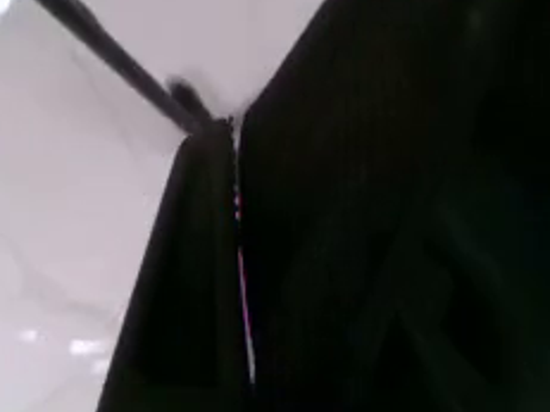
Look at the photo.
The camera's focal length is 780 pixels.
The range from the camera to the point at (196, 36) is 1.28 m.
Straight-line distance, the point at (67, 108) to the point at (191, 101): 0.24 m.
The distance from the point at (77, 177) to the point at (20, 72) is 0.25 m.
By my estimate, the point at (127, 139) is 1.26 m from the camera.
The straight-line distance between the point at (196, 36) and the point at (10, 136) is 0.37 m.
